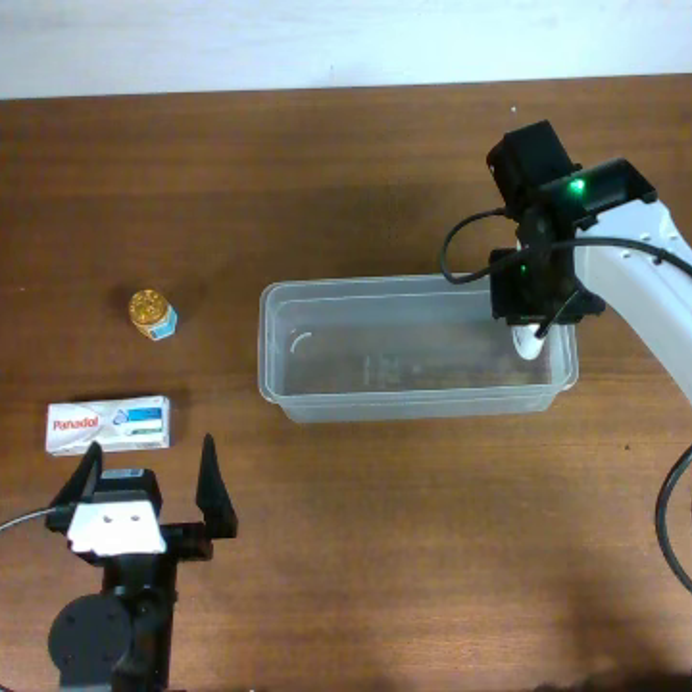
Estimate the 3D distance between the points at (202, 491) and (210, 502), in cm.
1.4
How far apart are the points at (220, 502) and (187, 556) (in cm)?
6.7
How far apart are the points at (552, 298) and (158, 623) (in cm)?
41.6
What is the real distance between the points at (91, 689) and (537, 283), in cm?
45.4
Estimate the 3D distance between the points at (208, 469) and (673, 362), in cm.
39.1
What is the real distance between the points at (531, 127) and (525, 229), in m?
0.10
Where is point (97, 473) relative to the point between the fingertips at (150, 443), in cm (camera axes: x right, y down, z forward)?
-4.6, 2.6, -0.5
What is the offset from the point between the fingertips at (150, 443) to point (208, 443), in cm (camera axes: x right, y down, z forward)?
5.3, -0.1, -1.2
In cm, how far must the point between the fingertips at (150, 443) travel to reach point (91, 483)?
6.1
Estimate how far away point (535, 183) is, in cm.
68.6
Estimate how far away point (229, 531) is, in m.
0.75
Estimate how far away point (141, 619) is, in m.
0.63
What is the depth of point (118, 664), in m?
0.59
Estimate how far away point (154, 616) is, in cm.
68.0
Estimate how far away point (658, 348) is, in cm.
57.3
